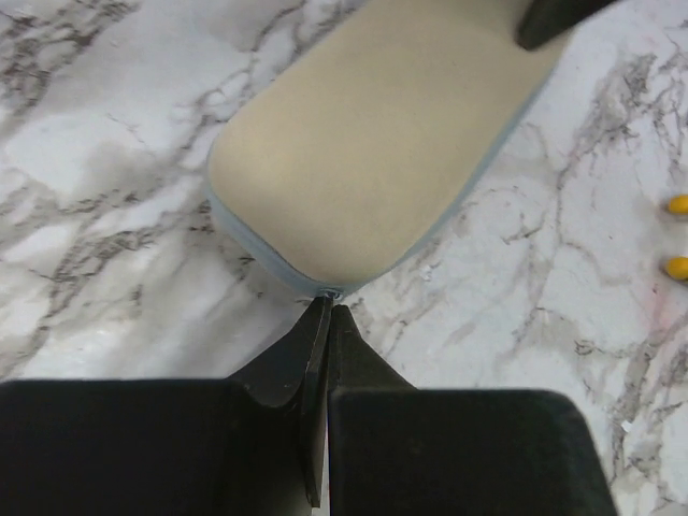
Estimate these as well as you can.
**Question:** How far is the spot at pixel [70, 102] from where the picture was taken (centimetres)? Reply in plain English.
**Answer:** Its depth is about 15.1 centimeters.

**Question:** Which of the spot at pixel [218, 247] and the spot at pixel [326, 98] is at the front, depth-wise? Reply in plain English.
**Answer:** That would be the spot at pixel [326, 98].

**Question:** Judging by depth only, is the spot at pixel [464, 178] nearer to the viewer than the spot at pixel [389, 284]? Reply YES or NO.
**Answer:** YES

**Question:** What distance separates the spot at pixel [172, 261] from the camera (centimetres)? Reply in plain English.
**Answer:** 15.7 centimeters from the camera.

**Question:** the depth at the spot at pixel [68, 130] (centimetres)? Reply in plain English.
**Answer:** Looks like 15.0 centimeters.

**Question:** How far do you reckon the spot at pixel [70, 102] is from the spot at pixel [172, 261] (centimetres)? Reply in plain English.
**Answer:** approx 6.8 centimeters

